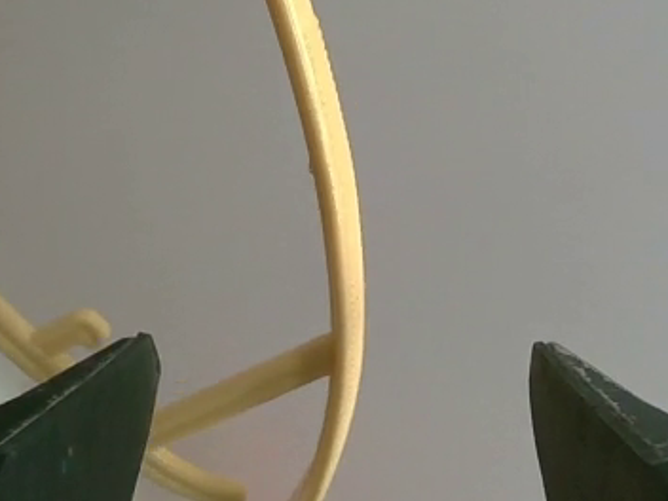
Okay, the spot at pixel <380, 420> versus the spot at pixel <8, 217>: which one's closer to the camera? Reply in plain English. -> Between the spot at pixel <8, 217> and the spot at pixel <380, 420>, the nearer to the camera turns out to be the spot at pixel <8, 217>.
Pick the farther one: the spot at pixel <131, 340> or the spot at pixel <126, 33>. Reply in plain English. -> Between the spot at pixel <131, 340> and the spot at pixel <126, 33>, the greater distance from the camera belongs to the spot at pixel <126, 33>.
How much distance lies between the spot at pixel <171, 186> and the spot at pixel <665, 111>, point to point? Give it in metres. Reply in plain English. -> Measured point to point, the spot at pixel <171, 186> and the spot at pixel <665, 111> are 0.354 m apart.
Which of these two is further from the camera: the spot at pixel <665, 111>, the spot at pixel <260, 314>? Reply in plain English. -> Of the spot at pixel <665, 111> and the spot at pixel <260, 314>, the one farther from the camera is the spot at pixel <260, 314>.
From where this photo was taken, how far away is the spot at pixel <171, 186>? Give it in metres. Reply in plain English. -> Along the camera's viewing axis, the spot at pixel <171, 186> is 0.553 m out.
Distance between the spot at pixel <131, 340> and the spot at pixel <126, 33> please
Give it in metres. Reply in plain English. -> The vector from the spot at pixel <131, 340> to the spot at pixel <126, 33> has a length of 0.381 m.
